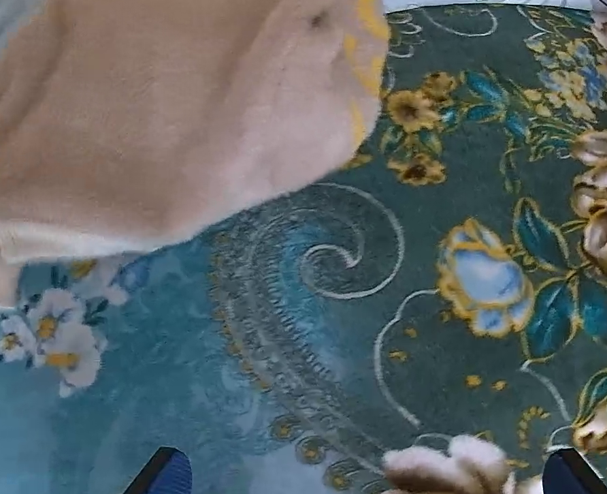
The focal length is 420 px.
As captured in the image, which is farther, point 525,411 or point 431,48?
point 431,48

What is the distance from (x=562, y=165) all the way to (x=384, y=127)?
0.503ft

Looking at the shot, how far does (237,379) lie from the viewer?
0.30 m

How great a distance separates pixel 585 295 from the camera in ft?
0.88

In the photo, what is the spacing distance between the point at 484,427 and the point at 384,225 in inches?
6.58

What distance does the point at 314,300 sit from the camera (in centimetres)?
30.4

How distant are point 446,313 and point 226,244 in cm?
17.6

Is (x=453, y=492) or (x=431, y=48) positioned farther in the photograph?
(x=431, y=48)

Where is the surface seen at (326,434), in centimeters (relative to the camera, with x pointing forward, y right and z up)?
(27.6, 1.4, -13.2)

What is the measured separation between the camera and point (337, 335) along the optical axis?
29.4 cm

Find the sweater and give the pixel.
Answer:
[162,88]

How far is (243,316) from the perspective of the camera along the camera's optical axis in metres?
0.31

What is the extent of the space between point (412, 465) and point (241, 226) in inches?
8.71

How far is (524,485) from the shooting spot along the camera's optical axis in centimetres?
23.5

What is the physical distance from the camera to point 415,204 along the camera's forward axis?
31.4 cm

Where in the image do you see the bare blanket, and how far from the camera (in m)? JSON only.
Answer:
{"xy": [299, 341], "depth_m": 0.297}

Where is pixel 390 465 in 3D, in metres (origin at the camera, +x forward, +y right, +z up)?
(0.262, 0.059, -0.153)

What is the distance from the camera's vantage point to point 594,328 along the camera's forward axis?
0.26 metres
